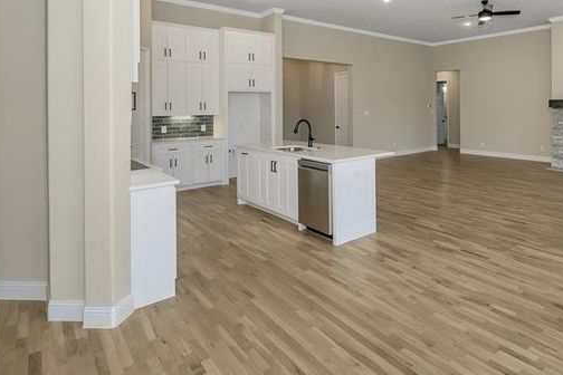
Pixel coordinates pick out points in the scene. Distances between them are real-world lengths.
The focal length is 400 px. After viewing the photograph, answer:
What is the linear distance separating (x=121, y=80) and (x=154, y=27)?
4.20m

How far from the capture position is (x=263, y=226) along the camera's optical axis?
4.77 m

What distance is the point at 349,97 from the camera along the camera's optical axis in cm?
918

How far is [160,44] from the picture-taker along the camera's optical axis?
6430 mm

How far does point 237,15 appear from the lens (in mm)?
7435

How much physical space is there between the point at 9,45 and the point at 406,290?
3268mm

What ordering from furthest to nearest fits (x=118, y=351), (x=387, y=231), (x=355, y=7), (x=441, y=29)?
1. (x=441, y=29)
2. (x=355, y=7)
3. (x=387, y=231)
4. (x=118, y=351)

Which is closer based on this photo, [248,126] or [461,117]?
[248,126]

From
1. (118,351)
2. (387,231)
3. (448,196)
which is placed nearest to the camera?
(118,351)

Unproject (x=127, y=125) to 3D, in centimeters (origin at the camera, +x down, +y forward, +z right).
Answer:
(-43, 277, -94)

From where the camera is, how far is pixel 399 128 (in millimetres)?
10029

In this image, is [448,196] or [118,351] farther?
[448,196]

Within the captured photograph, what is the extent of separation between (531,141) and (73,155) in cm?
887

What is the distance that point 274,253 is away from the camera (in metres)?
3.91

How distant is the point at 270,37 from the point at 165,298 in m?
5.46

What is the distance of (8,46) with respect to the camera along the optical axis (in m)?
3.06

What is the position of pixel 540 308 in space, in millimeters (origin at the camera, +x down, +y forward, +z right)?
(812, 2492, 1735)

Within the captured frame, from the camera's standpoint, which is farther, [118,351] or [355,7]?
[355,7]

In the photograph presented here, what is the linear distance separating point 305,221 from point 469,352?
2.43 metres

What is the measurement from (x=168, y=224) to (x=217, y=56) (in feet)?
15.0

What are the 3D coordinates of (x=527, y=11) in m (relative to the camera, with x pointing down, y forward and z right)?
(-3.34, 6.40, 4.69)

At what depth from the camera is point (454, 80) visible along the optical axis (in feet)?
38.5

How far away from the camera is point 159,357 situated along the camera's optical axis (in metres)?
2.51
